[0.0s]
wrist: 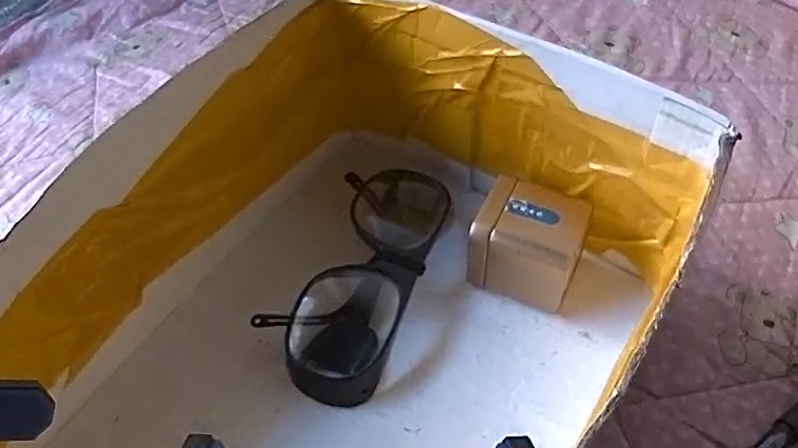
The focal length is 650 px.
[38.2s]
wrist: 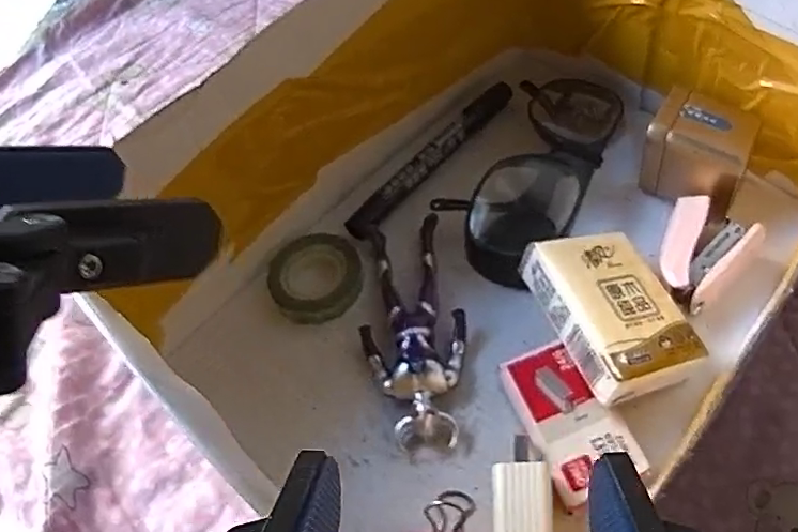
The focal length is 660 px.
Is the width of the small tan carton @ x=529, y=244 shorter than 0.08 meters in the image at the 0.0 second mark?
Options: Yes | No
Yes
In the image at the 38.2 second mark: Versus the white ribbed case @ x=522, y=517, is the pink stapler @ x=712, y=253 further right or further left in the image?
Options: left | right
right
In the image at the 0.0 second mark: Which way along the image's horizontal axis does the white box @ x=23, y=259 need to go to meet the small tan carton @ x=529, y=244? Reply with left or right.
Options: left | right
right
